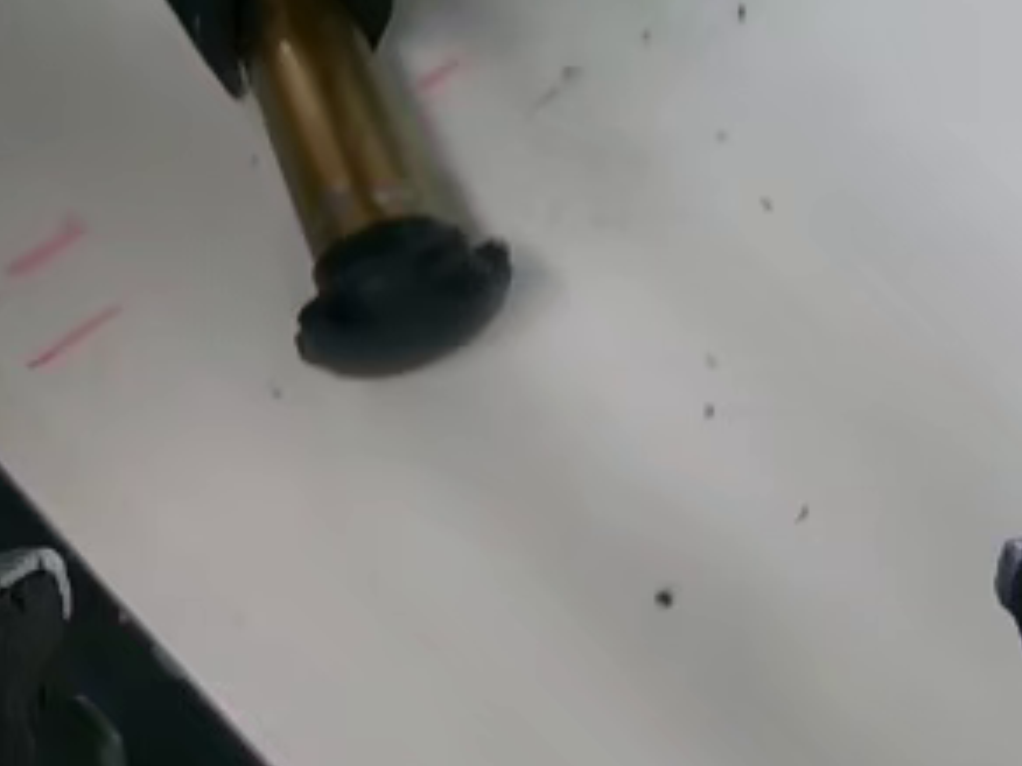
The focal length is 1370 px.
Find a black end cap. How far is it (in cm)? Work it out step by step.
Position in the image: (407, 288)
Endpoints: (313, 297), (502, 297)
Size in pixels = 502 − 313 = 189 px
Actual size ≈ 3.7 cm
Distance from the camera = focal length × actual size / size in pixels = 1370 × 3.7 / 189 = 26.8 cm
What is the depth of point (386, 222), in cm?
26.4
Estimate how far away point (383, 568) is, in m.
0.282
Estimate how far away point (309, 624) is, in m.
0.278
